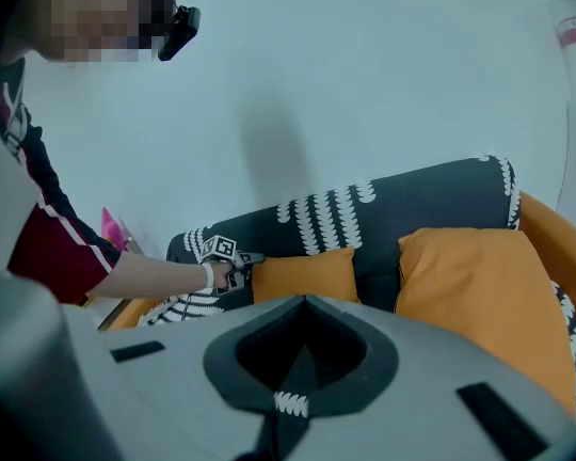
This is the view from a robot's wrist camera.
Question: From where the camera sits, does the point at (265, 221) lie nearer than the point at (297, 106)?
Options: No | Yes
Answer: No

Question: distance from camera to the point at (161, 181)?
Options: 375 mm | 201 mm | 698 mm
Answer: 698 mm

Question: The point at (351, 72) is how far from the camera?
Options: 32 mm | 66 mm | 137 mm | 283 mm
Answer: 283 mm

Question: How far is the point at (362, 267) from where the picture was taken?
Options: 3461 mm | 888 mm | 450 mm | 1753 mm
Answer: 450 mm

